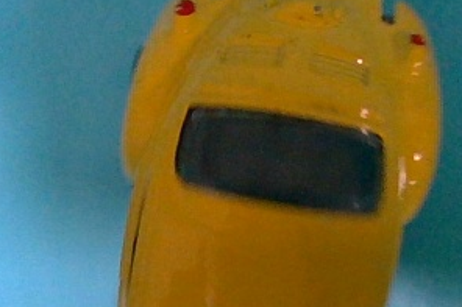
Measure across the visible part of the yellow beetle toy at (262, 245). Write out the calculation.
Physical size ~ 3.7 cm
Edges: (129, 221), (394, 269)
Size in pixels = sqrt((394 - 129)**2 + (269 - 221)**2) = 269 px
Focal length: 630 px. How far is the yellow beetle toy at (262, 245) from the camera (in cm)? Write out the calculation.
Distance from the camera = focal length * physical size / size in pixels = 630 * 3.7 / 269 = 8.7 cm
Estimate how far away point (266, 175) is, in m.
0.08
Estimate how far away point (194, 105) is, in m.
0.08
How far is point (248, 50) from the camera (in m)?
0.09
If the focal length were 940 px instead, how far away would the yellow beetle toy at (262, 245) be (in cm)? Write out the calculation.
Distance from the camera = focal length * physical size / size in pixels = 940 * 3.7 / 269 = 12.9 cm
